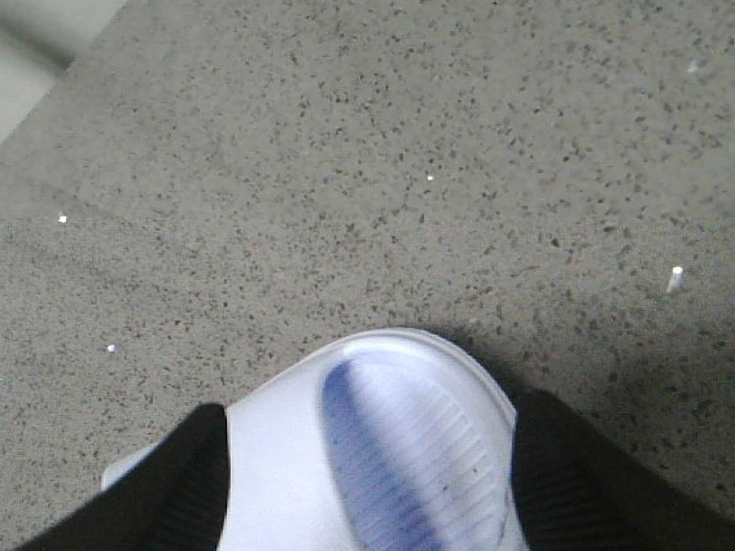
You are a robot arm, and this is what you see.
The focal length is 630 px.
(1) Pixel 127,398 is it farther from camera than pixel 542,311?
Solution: yes
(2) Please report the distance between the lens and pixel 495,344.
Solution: about 204 millimetres
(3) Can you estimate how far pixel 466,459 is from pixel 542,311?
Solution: about 53 millimetres
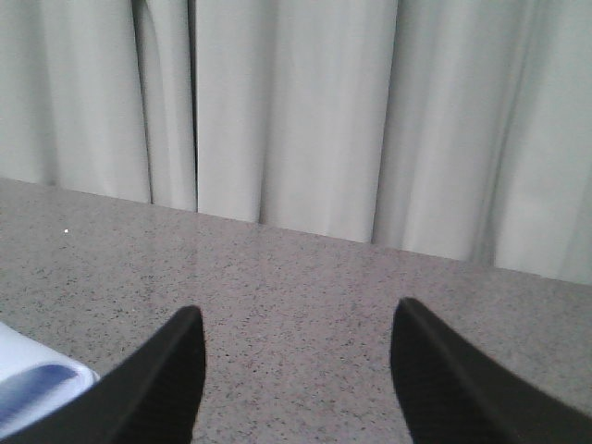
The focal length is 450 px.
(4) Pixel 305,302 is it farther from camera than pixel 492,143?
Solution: no
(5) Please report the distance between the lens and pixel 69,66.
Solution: about 651 millimetres
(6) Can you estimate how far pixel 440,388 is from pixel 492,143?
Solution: about 548 millimetres
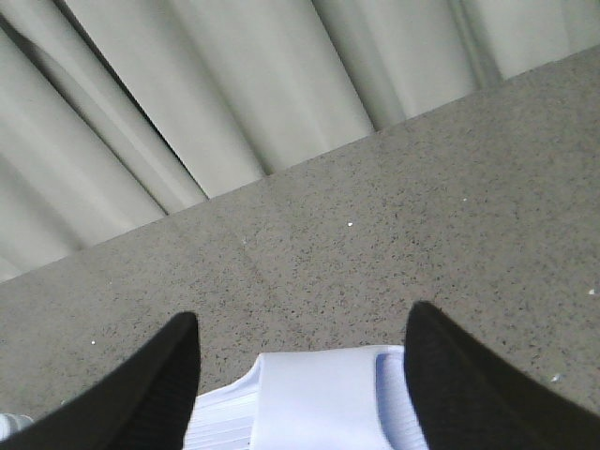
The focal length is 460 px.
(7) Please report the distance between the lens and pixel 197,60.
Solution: about 579 millimetres
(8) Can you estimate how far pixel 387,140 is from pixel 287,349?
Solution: about 308 millimetres
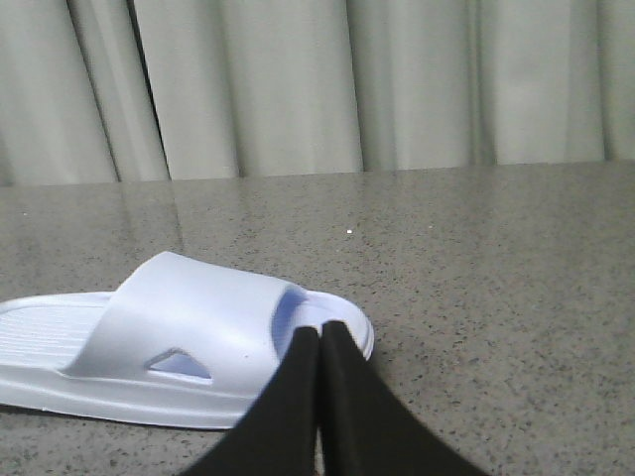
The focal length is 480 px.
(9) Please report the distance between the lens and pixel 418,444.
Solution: about 67 millimetres
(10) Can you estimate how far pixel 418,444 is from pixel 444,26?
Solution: about 579 millimetres
